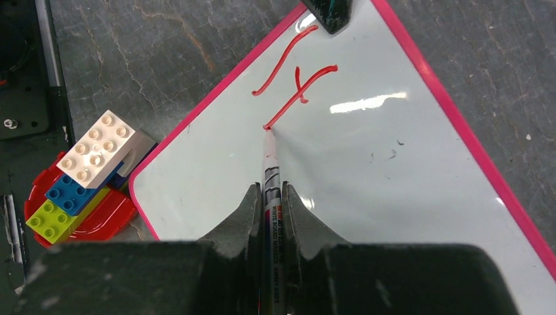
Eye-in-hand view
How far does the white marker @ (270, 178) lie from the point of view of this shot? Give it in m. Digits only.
0.15
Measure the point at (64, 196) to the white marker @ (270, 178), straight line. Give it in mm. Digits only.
213
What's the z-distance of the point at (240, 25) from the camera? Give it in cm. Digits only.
35
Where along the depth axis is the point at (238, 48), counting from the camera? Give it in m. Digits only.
0.35
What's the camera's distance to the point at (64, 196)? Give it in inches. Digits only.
10
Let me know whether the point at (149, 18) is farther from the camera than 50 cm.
no
